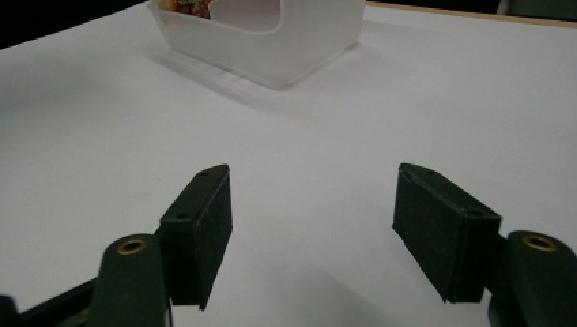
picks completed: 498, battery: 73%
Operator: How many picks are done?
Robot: 498 picks have been completed.
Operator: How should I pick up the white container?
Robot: Grip its rim and keep it level.
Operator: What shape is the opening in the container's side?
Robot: A cutout with rounded corners.
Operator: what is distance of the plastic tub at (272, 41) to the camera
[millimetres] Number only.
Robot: 228
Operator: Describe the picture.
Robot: Two black gripper fingers reach over a white surface, with a white plastic container holding something colorful near the top edge.
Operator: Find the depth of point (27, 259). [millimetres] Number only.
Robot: 165
